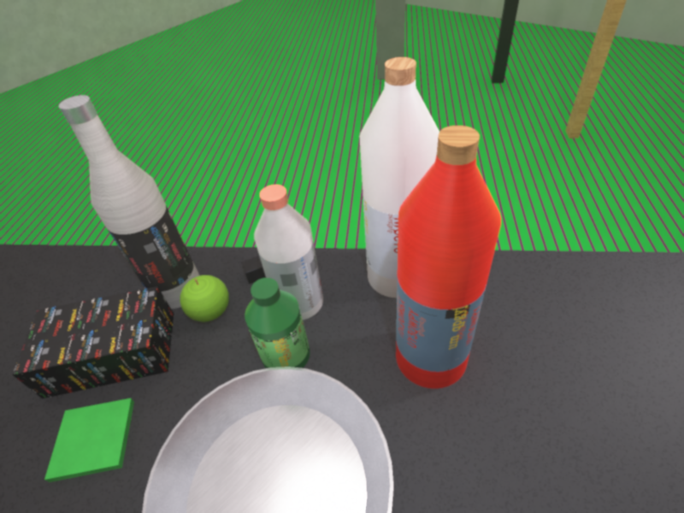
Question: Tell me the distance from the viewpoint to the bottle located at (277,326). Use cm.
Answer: Close to 47.4 centimetres.

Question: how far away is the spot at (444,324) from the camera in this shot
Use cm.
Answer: Maybe 42.1 centimetres.

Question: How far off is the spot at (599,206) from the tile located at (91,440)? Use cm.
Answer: Straight line: 181.6 centimetres.

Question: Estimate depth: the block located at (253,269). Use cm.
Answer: About 63.9 centimetres from the camera.

